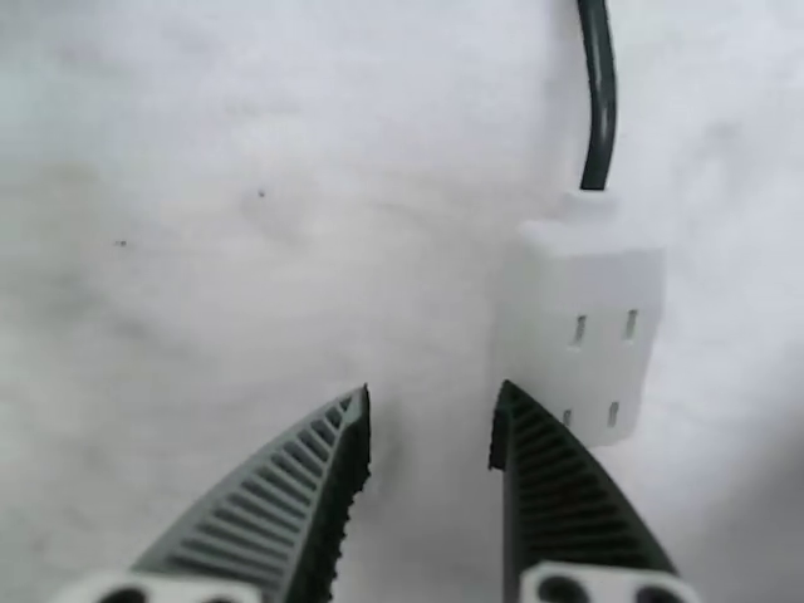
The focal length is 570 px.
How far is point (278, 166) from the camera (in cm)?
12.3
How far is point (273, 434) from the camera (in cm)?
15.0
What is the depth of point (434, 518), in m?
0.16
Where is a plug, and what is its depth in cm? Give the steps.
Position in the image: (582, 279)
Opposite edges: (497, 297), (655, 332)
Span in the image = sqrt((655 - 497)**2 + (332 - 297)**2) = 162 px
Real span ~ 3.8 cm
Depth = focal length * real span / span in the image = 570 * 3.8 / 162 = 13.4 cm
